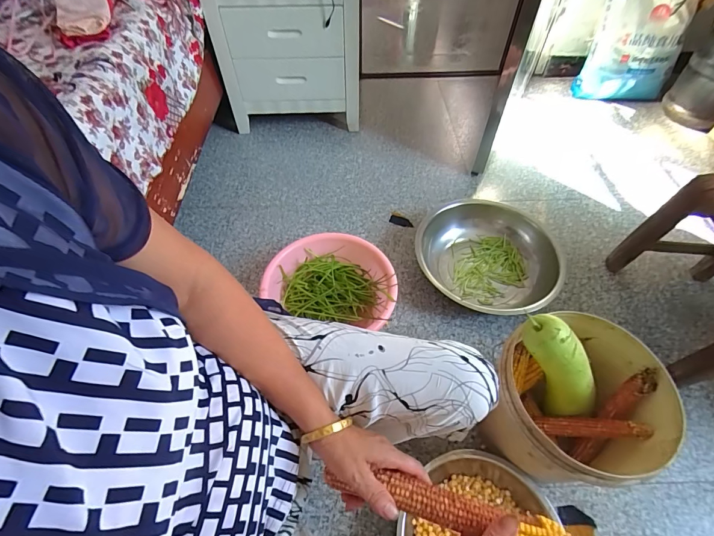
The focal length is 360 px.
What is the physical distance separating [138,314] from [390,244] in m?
0.891

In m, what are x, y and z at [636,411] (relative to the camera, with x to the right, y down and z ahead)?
(0.472, 0.242, 0.603)

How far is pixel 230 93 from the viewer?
1.277 m

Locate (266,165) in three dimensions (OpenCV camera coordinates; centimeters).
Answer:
(-32.6, -37.2, 129.5)

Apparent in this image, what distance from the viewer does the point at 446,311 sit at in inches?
37.33

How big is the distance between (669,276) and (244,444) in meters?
1.223

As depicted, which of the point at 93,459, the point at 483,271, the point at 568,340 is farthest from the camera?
the point at 483,271

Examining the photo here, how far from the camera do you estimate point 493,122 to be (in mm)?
1271

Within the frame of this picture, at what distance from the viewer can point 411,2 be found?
2351mm

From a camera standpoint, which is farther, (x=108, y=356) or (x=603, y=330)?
(x=603, y=330)

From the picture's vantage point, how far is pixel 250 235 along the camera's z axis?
1.086 m

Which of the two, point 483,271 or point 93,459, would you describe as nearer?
point 93,459

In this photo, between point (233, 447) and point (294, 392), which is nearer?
point (233, 447)

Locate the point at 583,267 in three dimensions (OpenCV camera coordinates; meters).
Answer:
(0.657, -0.001, 1.036)

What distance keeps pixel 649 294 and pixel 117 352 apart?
1.226m

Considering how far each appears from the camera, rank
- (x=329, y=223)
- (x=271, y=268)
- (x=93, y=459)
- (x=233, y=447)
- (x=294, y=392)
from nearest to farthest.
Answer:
(x=93, y=459)
(x=233, y=447)
(x=294, y=392)
(x=271, y=268)
(x=329, y=223)

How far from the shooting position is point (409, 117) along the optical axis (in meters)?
1.423

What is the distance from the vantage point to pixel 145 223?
0.875 feet

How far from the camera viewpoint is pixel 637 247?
0.945 metres

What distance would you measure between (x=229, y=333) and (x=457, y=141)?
1.278 metres

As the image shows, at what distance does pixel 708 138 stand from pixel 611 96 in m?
0.397

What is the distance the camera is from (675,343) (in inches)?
35.22

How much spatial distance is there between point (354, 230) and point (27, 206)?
95.2cm
